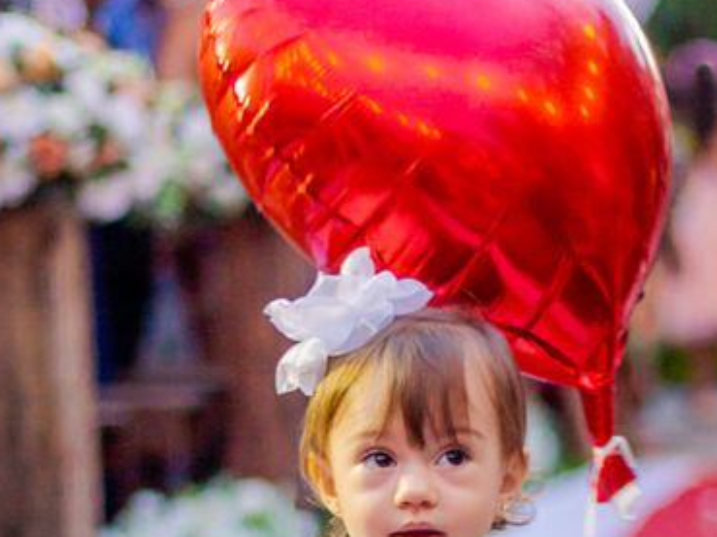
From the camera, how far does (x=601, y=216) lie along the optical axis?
246 centimetres

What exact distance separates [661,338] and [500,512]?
27.1ft

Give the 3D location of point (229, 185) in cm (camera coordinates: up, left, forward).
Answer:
(23, 35, 557)

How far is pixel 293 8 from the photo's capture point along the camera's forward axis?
8.49ft

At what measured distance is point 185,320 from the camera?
628 cm

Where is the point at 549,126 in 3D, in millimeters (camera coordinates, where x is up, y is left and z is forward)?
(172, -232, 2455)

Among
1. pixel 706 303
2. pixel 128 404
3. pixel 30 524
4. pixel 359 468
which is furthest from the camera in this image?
pixel 706 303

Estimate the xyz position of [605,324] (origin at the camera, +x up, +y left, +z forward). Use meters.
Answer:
(-0.07, -0.31, 2.54)

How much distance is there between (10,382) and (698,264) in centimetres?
604

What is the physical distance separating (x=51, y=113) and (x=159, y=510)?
5.76 ft

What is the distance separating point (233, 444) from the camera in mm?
6011

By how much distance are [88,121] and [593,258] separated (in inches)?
79.9

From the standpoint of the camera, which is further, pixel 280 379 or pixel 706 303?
pixel 706 303

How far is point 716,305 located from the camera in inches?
384

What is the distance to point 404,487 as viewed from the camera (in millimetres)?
2197

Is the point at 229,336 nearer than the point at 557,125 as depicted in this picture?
No

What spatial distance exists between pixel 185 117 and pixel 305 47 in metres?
3.00

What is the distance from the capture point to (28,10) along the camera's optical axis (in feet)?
15.5

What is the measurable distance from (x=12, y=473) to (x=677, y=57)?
286 inches

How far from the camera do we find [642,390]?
32.3ft

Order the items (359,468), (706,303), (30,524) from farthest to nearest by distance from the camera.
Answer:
(706,303) → (30,524) → (359,468)

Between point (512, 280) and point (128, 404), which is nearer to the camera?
point (512, 280)

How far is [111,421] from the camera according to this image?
5.76 m
